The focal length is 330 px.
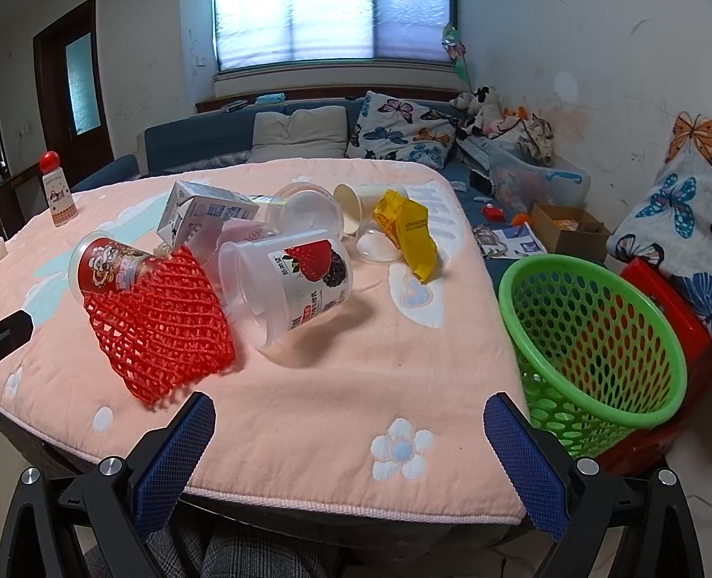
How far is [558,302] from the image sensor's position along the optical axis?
42.5 cm

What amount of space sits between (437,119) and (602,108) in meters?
1.110

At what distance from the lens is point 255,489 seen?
17.5cm

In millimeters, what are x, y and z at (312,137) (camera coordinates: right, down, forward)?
(-260, -915, 1842)

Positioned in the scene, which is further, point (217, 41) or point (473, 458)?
point (217, 41)

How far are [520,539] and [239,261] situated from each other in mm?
913

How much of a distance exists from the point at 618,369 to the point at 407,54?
2.850 m

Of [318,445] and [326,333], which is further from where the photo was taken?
[326,333]

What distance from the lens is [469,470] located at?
0.184 metres

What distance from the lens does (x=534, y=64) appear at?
1.219 metres

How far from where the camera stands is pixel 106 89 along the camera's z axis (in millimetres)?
1678

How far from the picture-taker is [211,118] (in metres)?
1.841

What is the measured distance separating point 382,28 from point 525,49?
1.438m

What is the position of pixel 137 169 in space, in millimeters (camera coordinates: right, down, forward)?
(-1616, -903, 1956)

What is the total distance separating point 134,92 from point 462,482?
2.842 m

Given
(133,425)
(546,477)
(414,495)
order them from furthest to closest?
(133,425)
(414,495)
(546,477)

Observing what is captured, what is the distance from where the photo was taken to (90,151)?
2030 millimetres

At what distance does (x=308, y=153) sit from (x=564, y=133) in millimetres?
1359

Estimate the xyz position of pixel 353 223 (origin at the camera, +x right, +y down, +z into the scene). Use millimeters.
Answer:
(-3, -83, 418)

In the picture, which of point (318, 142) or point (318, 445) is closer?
point (318, 445)

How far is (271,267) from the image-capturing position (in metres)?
0.233

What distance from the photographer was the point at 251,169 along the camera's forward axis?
2.283 feet

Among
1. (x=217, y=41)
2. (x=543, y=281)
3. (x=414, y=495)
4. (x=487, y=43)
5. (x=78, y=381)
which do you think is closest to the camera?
(x=414, y=495)
